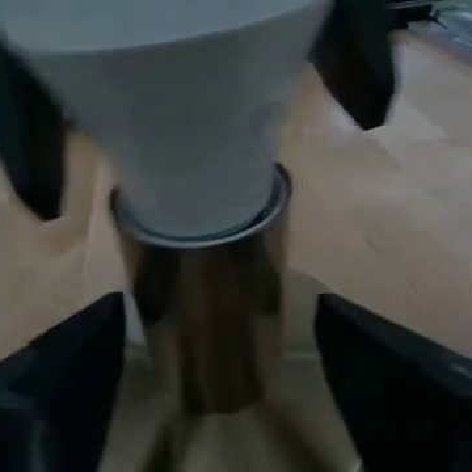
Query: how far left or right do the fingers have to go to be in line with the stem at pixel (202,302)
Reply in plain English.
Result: The lateral move that lines the hand up with the stem at pixel (202,302) is 0.2in to the left.
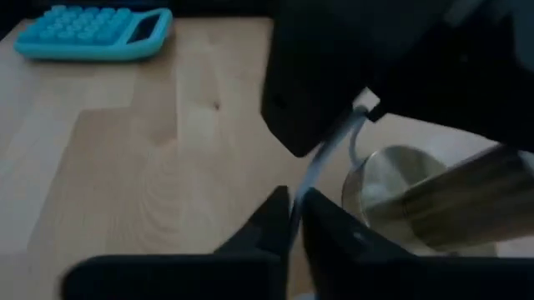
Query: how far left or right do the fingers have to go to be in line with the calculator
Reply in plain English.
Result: The lateral move that lines the hand up with the calculator is 8.1in to the left.
